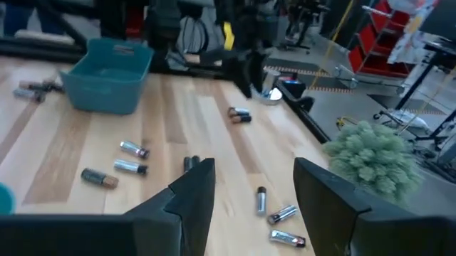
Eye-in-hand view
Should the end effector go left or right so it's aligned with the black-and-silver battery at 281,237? Relative to the gripper, the black-and-silver battery at 281,237 is on the right.
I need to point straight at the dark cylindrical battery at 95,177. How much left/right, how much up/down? In the plane perpendicular to the gripper's axis, the tool must move to align with the dark cylindrical battery at 95,177 by 7.8 inches to the left and 4.6 inches down.
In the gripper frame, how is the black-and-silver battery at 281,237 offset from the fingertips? In the end effector's own frame, reaching the black-and-silver battery at 281,237 takes a move of 2.2 inches to the right, 7.6 inches down and 5.8 inches forward.
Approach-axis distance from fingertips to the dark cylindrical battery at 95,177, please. The forward distance from the fingertips along the gripper's axis to the dark cylindrical battery at 95,177 is 6.9 inches.
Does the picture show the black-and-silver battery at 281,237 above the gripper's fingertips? No.
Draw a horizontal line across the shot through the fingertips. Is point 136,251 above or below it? In the shot, point 136,251 is below the fingertips.
